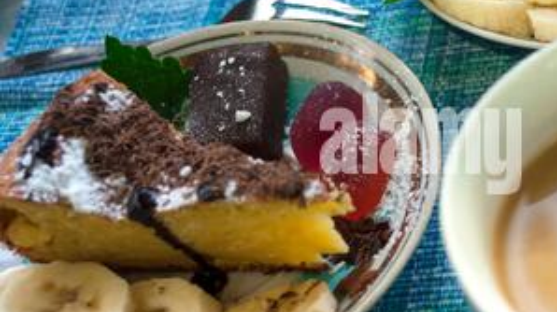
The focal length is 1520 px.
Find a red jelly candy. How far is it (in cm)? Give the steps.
Pixel: (342, 144)
Opposite edges: (313, 90), (378, 204)
Apparent span = √((378 − 313)² + (204 − 90)²) = 131 px
True span ≈ 4.4 cm
Distance = focal length × true span ÷ apparent span = 1520 × 4.4 ÷ 131 = 51.1 cm
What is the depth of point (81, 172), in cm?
47.4
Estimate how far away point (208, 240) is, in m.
0.475
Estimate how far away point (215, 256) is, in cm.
48.1
